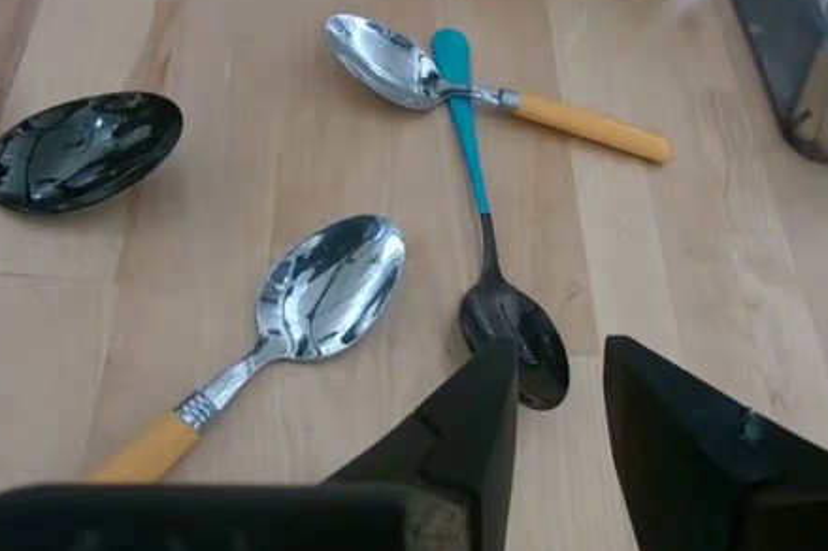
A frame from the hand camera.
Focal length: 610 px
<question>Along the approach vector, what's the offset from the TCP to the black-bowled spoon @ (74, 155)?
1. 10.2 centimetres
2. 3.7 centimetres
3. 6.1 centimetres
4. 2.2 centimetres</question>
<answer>1</answer>
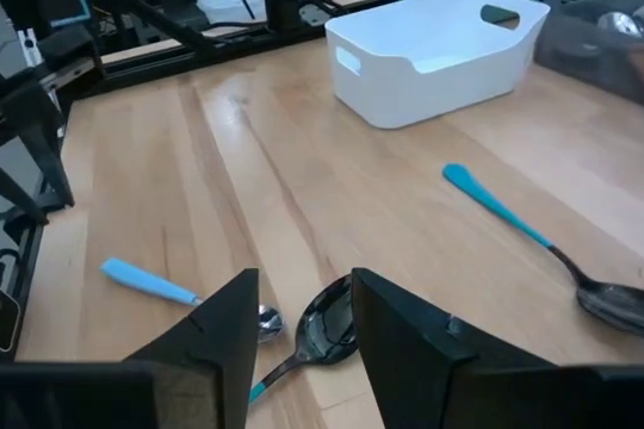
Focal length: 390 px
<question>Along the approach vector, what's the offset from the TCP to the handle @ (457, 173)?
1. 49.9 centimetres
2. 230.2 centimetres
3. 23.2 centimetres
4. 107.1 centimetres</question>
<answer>3</answer>
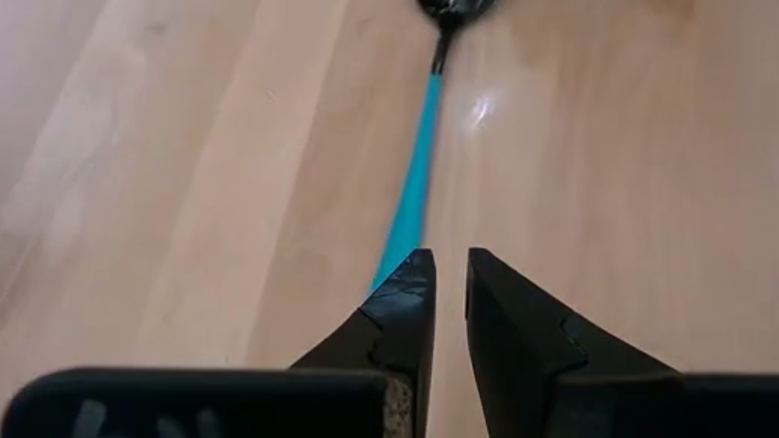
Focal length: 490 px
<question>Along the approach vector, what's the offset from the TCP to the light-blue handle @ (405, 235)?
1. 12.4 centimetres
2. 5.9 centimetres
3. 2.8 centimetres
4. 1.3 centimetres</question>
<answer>2</answer>
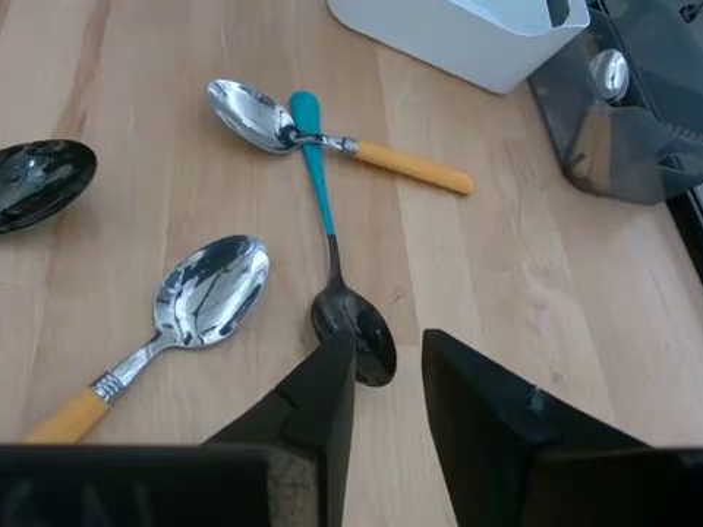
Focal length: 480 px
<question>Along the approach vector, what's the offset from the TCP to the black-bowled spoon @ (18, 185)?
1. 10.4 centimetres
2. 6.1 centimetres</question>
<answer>1</answer>
